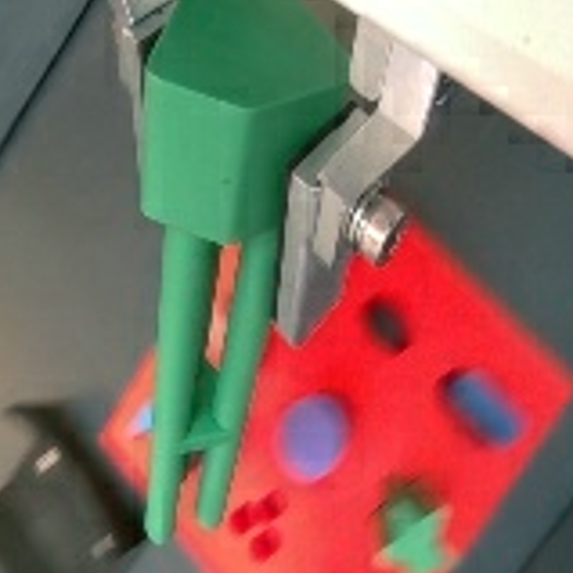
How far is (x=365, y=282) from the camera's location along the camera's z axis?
398 mm

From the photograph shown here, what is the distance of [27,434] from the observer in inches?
18.56

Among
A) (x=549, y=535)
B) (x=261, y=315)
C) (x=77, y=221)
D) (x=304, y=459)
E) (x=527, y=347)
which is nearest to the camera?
(x=261, y=315)

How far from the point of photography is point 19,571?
1.416 feet

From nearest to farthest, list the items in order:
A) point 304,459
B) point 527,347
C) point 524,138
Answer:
point 304,459 < point 527,347 < point 524,138

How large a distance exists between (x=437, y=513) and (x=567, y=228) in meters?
0.227

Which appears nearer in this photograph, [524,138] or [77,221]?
[524,138]

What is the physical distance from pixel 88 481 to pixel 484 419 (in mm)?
284

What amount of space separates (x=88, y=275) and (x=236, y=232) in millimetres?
392

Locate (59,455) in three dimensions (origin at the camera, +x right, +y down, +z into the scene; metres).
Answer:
(-0.174, 0.097, 0.408)

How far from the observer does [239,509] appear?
1.298 feet

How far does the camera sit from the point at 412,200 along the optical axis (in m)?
0.450

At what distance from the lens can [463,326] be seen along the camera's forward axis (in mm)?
388

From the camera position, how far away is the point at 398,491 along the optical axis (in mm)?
342

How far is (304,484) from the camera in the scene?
389 mm

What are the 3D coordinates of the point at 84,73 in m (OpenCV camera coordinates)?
(-0.182, -0.144, 0.498)

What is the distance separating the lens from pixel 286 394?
0.397 metres

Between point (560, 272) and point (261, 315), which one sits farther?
point (560, 272)

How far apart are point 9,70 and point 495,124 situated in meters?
0.405

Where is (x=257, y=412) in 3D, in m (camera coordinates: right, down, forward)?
(-0.021, 0.068, 0.398)

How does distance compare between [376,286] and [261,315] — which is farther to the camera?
[376,286]

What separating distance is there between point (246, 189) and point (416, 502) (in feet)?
0.758

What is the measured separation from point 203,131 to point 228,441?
9.3 centimetres
